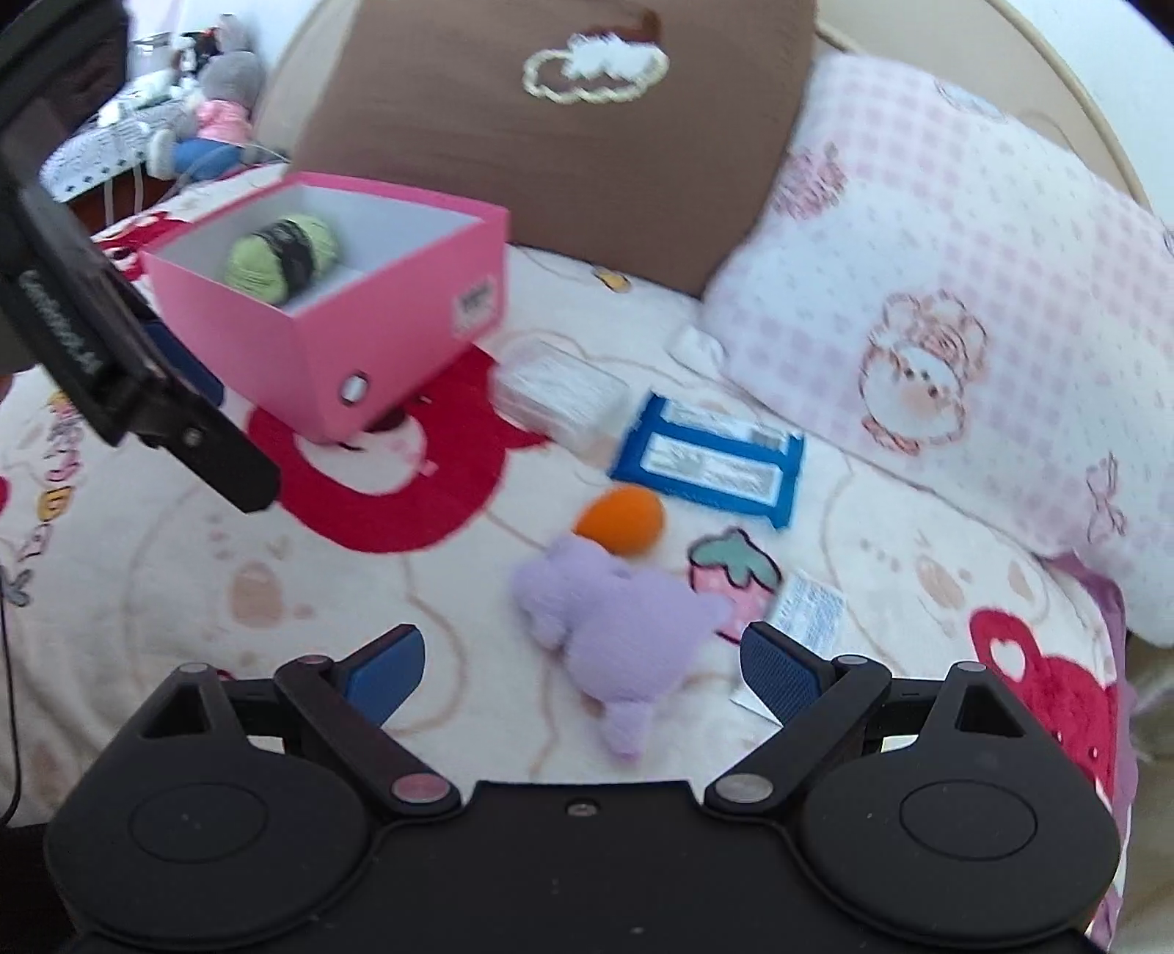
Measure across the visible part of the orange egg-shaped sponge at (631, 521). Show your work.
Physical size ≈ 4.4 cm
Opposite edges: (592, 501), (661, 537)
Size in pixels = √((661 - 592)² + (537 - 501)²) = 78 px
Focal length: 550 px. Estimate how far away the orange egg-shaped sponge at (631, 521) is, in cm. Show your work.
Distance = focal length · physical size / size in pixels = 550 · 4.4 / 78 = 31.0 cm
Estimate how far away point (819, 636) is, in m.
0.267
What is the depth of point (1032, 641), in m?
0.287
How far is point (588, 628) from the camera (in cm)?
26.1
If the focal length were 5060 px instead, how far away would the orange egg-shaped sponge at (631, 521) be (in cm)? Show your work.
Distance = focal length · physical size / size in pixels = 5060 · 4.4 / 78 = 285.4 cm
